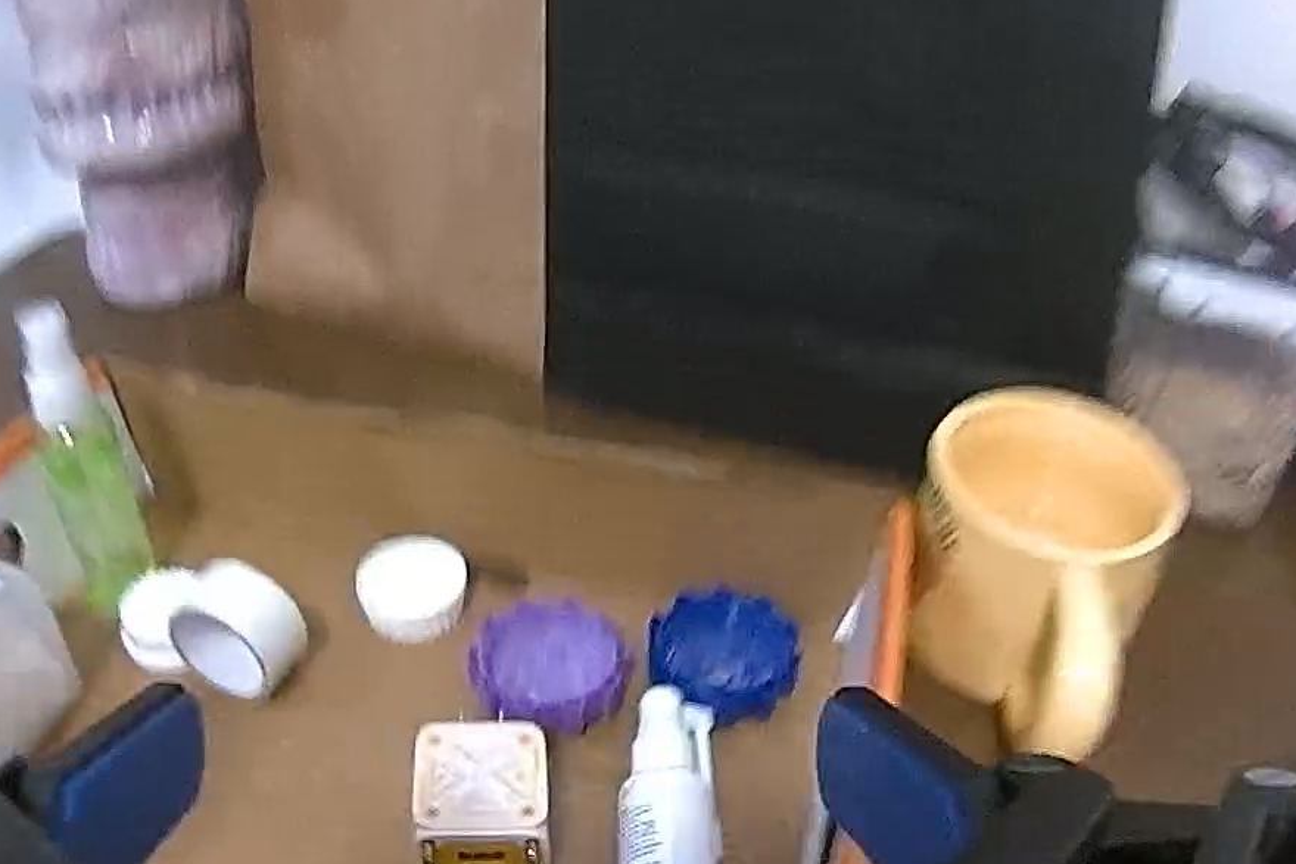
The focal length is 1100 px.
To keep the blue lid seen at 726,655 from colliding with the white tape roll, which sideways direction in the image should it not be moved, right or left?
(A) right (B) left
B
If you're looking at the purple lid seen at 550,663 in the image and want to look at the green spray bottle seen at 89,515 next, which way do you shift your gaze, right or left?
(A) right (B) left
B
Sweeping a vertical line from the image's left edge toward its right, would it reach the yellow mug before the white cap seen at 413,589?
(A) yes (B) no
B
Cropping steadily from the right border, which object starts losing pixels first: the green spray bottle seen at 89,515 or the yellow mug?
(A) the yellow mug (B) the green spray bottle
A
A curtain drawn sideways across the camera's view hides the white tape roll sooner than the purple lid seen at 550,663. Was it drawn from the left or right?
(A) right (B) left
B
